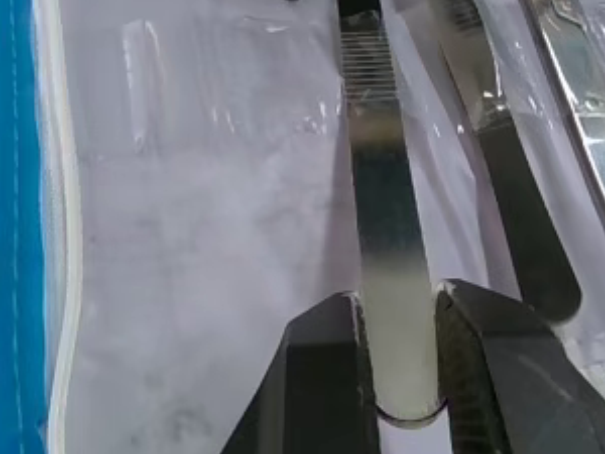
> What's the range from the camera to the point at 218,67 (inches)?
6
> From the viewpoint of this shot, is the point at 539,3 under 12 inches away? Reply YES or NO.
YES
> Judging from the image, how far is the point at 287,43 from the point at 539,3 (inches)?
2
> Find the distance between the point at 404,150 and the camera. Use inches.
6
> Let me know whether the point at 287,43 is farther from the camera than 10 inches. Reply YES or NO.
NO
